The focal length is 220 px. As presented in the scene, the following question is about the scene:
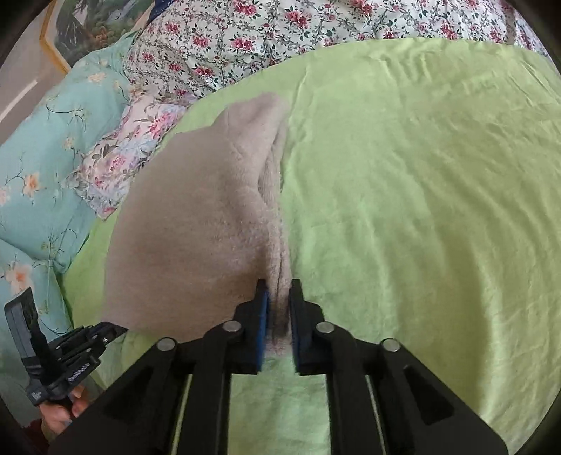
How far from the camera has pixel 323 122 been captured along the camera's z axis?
0.760ft

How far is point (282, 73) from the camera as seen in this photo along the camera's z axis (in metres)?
0.349

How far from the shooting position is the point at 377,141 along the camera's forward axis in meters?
0.182

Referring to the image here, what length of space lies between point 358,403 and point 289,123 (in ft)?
0.946

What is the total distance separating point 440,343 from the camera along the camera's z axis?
0.078m

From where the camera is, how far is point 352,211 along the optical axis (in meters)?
0.154

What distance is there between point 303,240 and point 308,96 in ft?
0.782

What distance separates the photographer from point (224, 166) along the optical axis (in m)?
0.152

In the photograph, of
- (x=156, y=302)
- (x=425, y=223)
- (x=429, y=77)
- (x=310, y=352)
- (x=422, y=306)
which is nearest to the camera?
(x=310, y=352)

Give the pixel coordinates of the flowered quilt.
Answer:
[281,39]

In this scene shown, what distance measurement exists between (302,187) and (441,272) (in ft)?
0.436

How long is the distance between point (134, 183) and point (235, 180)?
0.624 ft

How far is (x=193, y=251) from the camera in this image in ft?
0.468

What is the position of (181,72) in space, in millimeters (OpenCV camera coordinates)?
(-283, -464, 457)

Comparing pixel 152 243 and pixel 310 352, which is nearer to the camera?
pixel 310 352

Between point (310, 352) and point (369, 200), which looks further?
point (369, 200)

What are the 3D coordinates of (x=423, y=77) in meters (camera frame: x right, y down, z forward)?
(0.202, -0.214, 0.191)

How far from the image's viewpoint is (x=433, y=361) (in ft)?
0.246
